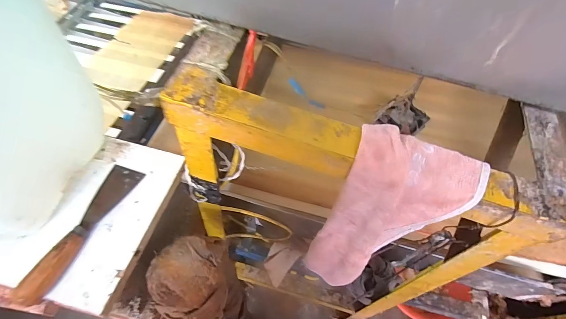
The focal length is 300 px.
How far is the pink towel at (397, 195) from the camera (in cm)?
40.5
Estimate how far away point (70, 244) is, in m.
0.326
